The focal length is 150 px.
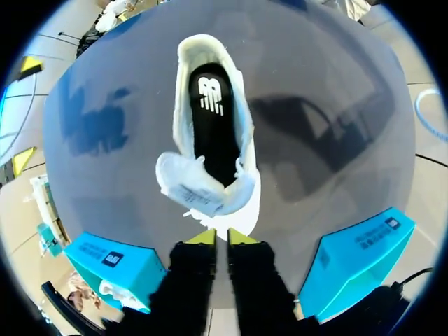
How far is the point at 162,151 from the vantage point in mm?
249

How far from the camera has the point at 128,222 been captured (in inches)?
11.62

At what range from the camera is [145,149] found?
250 mm

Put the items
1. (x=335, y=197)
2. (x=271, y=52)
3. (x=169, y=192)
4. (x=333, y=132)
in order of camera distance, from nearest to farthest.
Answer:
(x=169, y=192), (x=271, y=52), (x=333, y=132), (x=335, y=197)

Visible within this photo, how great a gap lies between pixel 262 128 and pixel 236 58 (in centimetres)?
13.4

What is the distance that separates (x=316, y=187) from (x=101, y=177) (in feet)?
1.570

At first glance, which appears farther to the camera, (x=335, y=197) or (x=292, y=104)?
(x=335, y=197)

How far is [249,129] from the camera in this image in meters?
0.134

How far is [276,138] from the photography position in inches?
9.03

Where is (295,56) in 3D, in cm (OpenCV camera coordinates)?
(13.5, -21.4, 18.9)

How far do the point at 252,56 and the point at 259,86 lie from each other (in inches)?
2.47

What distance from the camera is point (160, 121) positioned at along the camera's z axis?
23.6 cm

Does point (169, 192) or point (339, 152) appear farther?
point (339, 152)

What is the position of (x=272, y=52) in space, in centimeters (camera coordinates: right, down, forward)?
(9.0, -21.4, 19.2)

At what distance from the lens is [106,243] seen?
30.5 centimetres

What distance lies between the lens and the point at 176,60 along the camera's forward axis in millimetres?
207

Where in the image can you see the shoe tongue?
[199, 192]

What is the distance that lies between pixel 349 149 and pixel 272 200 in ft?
0.660
